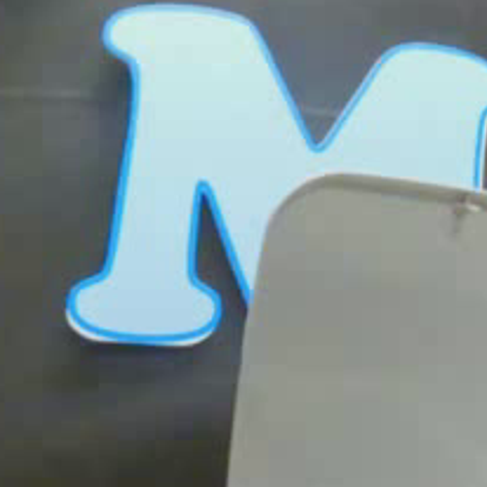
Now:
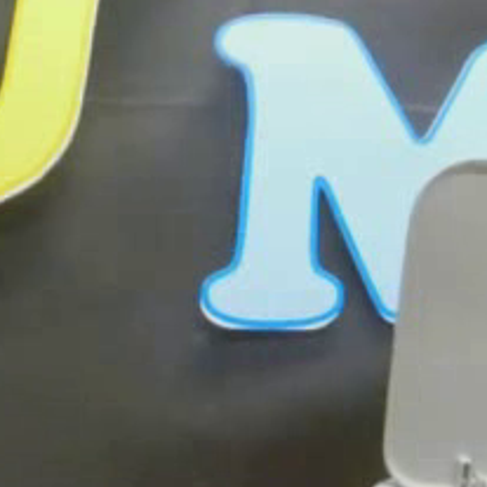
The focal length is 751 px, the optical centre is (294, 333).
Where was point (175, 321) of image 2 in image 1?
[42, 329]
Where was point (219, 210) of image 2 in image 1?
[95, 213]
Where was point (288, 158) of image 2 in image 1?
[170, 160]
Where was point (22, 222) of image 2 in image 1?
out of view
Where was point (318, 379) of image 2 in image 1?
[195, 397]
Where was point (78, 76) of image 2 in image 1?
out of view
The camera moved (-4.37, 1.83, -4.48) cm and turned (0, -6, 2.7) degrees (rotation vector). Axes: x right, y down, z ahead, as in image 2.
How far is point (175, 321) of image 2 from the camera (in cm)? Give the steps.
In image 1: (42, 329)
Lens distortion: too large to triangulate
Depth ≈ 70.7 cm
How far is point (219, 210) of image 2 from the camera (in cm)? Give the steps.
In image 1: (95, 213)
Lens distortion: too large to triangulate
Depth ≈ 70.9 cm
